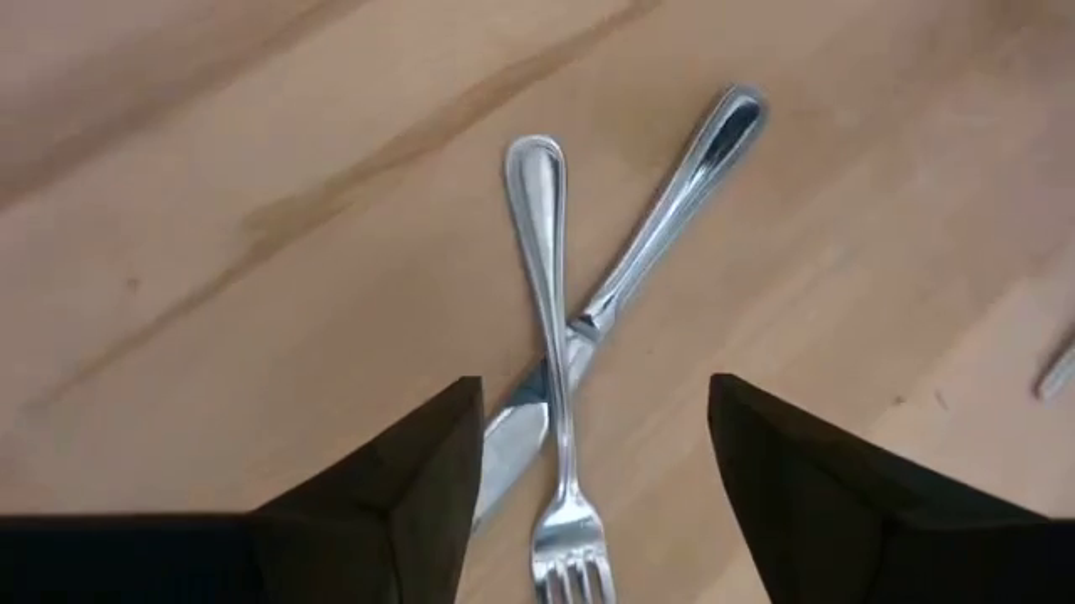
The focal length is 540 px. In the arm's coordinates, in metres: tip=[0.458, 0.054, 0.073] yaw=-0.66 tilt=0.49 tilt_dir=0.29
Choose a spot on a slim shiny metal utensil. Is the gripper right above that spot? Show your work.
Slim shiny metal utensil: pixel (516, 430)
Going straight down, the gripper lands at: (507, 368)
Offset right in the picture ≈ 0.004 m
Offset up in the picture ≈ -0.021 m
Picture right, in the arm's axes = (cos(yaw), sin(yaw)) = (cos(-0.66), sin(-0.66)) = (0.790, -0.613)
Picture up, in the arm's axes = (-sin(yaw), cos(yaw)) = (0.613, 0.790)
Move = offset right × picture right + offset up × picture up = 0.004 × (0.790, -0.613) + (-0.021) × (0.613, 0.790) = (-0.010, -0.019) m
New position = tip + move = (0.458, 0.054) + (-0.010, -0.019) = (0.448, 0.035) m
Distance to move = √((-0.010)² + (-0.019)²) = 0.021 m
Lined up (within 0.02 m)? 0.021 ≥ 0.02, so no
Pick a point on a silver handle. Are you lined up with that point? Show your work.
Silver handle: pixel (729, 128)
Going straight down, the gripper lands at: (507, 368)
Offset right in the picture ≈ 0.081 m
Offset up in the picture ≈ 0.086 m
Picture right, in the arm's axes = (cos(yaw), sin(yaw)) = (cos(-0.66), sin(-0.66)) = (0.790, -0.613)
Picture up, in the arm's axes = (-sin(yaw), cos(yaw)) = (0.613, 0.790)
Move = offset right × picture right + offset up × picture up = 0.081 × (0.790, -0.613) + 0.086 × (0.613, 0.790) = (0.117, 0.018) m
New position = tip + move = (0.458, 0.054) + (0.117, 0.018) = (0.575, 0.072) m
Distance to move = √(0.117² + 0.018²) = 0.118 m
Lined up (within 0.02 m)? 0.118 ≥ 0.02, so no
